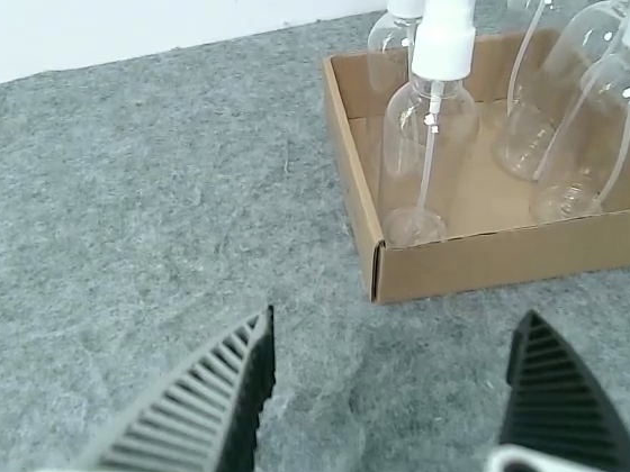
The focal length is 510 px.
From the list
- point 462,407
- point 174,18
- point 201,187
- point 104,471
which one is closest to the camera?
point 104,471

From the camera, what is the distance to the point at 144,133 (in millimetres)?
342

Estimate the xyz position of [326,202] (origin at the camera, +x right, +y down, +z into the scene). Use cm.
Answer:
(0.7, -1.9, 28.7)

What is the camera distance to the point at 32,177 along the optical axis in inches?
12.78

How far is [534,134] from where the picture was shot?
304 millimetres

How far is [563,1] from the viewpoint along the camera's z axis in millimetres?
277

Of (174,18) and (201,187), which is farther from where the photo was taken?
(174,18)

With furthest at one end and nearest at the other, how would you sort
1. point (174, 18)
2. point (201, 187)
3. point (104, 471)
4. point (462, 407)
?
point (174, 18) > point (201, 187) > point (462, 407) > point (104, 471)

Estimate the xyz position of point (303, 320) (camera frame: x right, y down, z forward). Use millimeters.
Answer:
(-6, 41, 242)

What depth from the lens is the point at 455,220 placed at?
28.4cm

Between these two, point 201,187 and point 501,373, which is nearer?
point 501,373

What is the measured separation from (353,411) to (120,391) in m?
0.104

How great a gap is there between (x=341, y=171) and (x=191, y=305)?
0.110 m

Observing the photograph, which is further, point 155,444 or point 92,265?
point 92,265

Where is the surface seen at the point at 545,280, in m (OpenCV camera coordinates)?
(0.113, 0.022, 0.246)

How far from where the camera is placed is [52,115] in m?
0.366

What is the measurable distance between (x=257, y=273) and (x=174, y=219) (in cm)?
6.4

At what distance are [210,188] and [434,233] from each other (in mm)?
134

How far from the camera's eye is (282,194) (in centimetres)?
29.4

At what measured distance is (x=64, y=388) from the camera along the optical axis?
0.234m

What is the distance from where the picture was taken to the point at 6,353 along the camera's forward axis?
0.814ft

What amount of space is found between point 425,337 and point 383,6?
0.332 metres

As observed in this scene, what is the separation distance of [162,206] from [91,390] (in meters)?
0.110
